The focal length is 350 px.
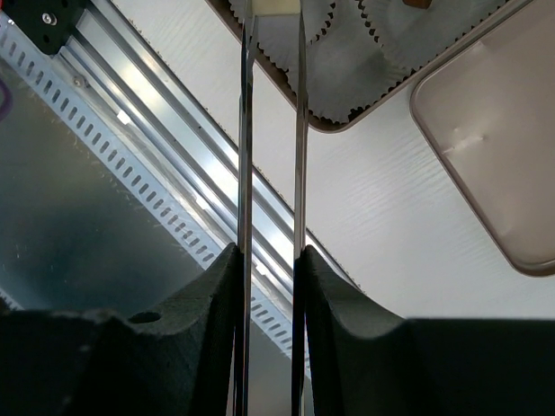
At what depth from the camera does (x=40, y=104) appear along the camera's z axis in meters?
0.35

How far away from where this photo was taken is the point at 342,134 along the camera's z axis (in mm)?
278

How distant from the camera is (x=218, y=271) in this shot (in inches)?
4.34

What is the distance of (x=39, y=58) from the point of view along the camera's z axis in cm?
32.9

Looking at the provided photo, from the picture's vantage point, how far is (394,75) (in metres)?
0.22

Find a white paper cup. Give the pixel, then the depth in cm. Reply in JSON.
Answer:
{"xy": [349, 62], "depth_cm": 24.2}

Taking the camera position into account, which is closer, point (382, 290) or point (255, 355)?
point (382, 290)

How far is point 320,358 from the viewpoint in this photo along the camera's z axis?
0.250ft

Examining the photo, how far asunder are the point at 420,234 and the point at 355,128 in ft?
0.35

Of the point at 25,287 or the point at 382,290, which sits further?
the point at 25,287

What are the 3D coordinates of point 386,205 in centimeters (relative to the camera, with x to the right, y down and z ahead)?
(9.1, -0.2, 29.4)

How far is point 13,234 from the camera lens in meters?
0.46

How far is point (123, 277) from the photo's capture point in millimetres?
436

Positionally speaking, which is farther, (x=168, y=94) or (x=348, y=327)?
(x=168, y=94)

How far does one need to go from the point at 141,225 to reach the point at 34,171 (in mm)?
142

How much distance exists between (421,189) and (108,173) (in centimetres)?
30.6

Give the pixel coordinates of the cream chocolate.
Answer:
(275, 0)

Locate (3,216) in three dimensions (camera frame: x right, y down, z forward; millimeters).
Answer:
(-355, 12, 452)

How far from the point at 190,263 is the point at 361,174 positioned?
0.21 meters
